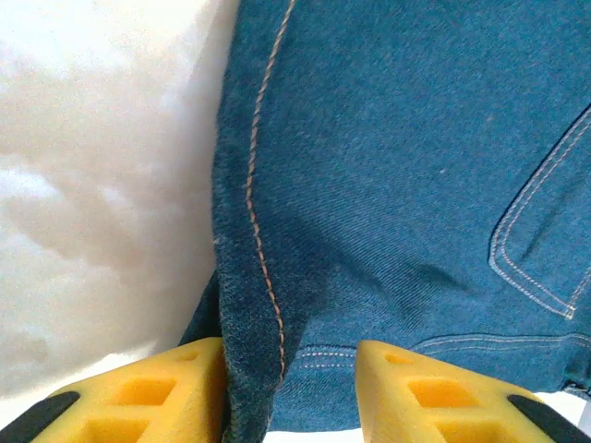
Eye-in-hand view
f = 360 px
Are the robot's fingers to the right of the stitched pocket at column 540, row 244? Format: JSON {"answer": false}
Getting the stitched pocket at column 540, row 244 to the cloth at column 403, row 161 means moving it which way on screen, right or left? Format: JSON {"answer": "left"}
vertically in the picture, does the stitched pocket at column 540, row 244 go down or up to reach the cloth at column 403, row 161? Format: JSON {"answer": "up"}
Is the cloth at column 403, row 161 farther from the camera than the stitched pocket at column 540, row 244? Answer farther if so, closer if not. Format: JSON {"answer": "closer"}
